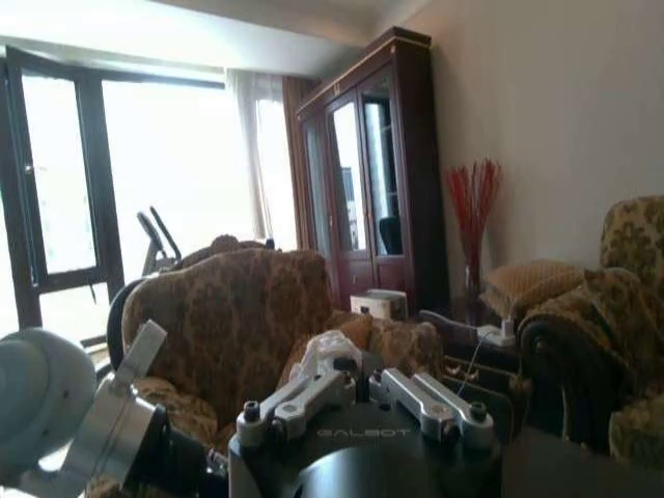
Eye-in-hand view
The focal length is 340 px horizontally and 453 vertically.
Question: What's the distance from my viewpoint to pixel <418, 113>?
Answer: 2.67 m

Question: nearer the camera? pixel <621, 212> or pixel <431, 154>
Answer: pixel <621, 212>

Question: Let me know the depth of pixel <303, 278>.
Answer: 1.80 m

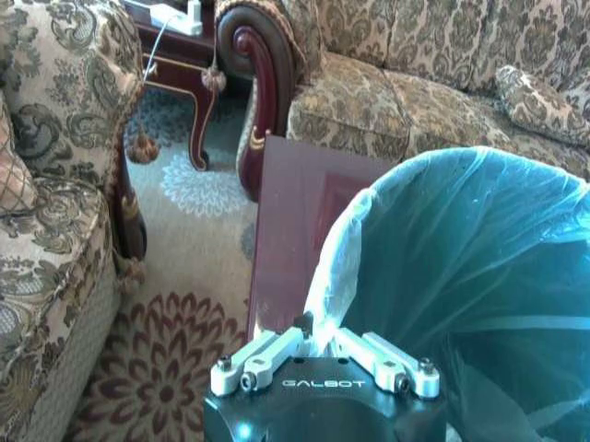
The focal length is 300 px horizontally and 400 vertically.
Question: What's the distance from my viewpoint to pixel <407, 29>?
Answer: 1.66 m

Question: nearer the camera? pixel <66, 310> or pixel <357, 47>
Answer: pixel <66, 310>

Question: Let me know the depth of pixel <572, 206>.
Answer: 0.21 m

